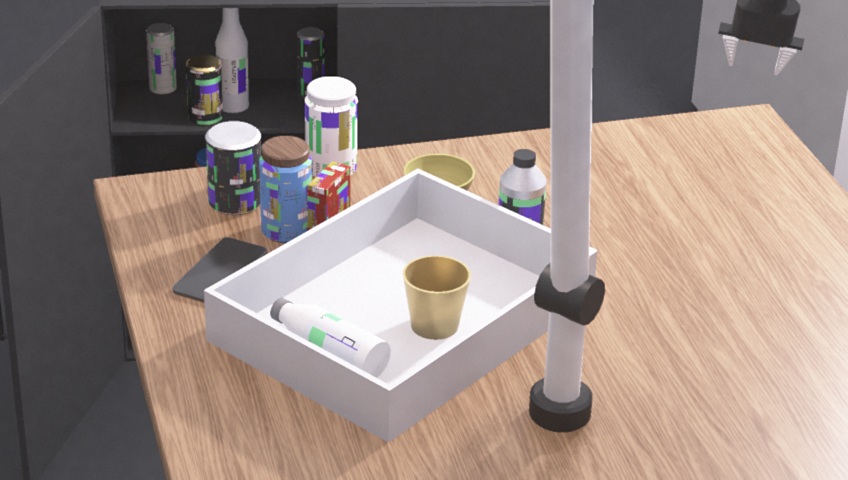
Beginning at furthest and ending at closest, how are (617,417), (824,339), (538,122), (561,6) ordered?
(538,122) → (824,339) → (617,417) → (561,6)

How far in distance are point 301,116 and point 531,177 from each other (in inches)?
48.82

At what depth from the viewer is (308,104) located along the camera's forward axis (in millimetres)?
2670

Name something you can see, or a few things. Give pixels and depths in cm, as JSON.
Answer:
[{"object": "phone", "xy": [217, 266], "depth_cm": 251.3}, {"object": "cup", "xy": [435, 295], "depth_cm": 234.6}]

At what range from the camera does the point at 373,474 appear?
217.6 cm

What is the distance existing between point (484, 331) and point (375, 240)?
0.328m

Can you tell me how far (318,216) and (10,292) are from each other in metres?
0.977

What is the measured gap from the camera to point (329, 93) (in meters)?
2.659

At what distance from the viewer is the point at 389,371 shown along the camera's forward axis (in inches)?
92.03

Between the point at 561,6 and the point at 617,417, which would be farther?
the point at 617,417

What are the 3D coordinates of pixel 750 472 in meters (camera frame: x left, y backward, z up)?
(-0.372, -2.198, -0.265)

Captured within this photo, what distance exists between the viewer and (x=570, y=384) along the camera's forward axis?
2.229 m

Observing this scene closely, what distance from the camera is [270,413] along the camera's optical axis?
2266 millimetres

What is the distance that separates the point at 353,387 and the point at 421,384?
7.9 centimetres

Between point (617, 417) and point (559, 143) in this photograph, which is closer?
point (559, 143)

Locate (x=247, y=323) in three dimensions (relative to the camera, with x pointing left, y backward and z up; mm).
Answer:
(212, -2315, -100)

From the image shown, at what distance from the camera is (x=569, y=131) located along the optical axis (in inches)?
79.63

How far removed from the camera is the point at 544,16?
3.564m
